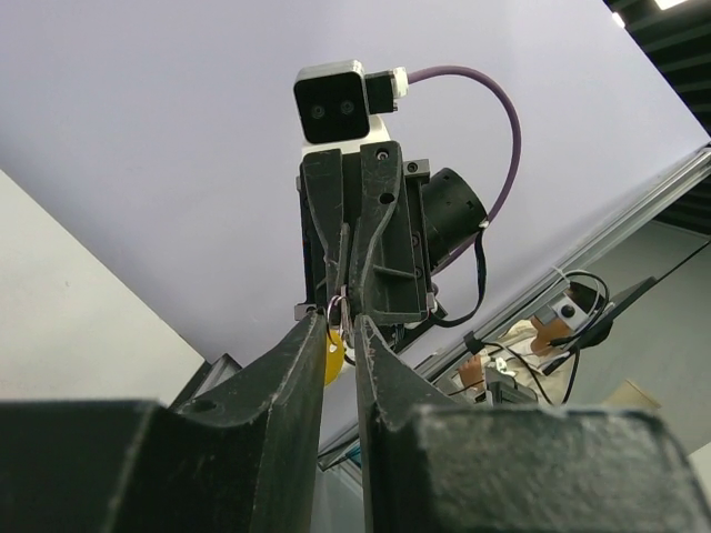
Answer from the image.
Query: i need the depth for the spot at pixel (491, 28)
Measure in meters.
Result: 0.700 m
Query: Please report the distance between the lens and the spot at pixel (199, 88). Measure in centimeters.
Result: 74.5 cm
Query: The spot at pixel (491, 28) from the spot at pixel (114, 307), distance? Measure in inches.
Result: 30.5 in
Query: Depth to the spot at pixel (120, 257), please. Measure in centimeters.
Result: 82.9 cm
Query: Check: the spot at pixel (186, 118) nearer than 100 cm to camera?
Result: yes
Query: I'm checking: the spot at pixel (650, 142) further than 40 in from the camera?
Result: no
